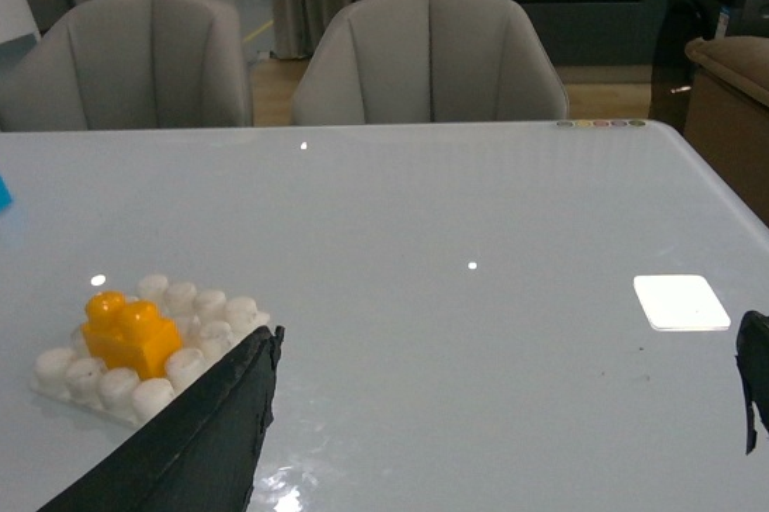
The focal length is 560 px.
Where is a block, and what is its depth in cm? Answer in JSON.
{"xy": [127, 332], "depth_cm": 39.5}
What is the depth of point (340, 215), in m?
0.655
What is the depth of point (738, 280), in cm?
53.3
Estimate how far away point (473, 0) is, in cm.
100.2
